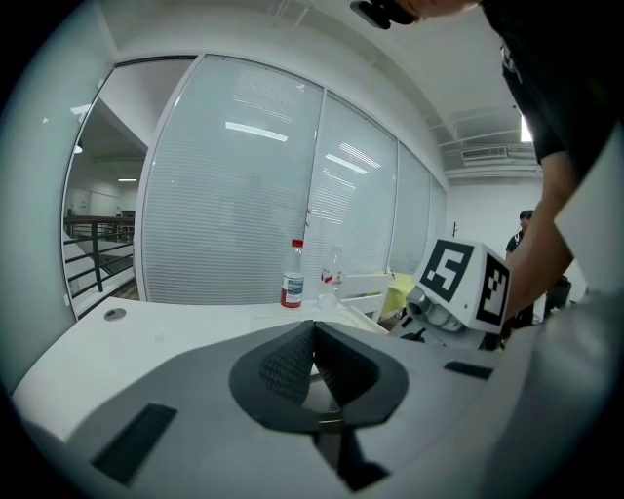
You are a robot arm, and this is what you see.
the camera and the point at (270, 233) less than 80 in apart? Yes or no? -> yes
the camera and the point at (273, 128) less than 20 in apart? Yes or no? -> no
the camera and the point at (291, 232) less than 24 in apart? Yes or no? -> no
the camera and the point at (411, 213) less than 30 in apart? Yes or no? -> no
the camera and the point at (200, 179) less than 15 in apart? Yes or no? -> no
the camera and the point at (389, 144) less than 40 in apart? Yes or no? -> no
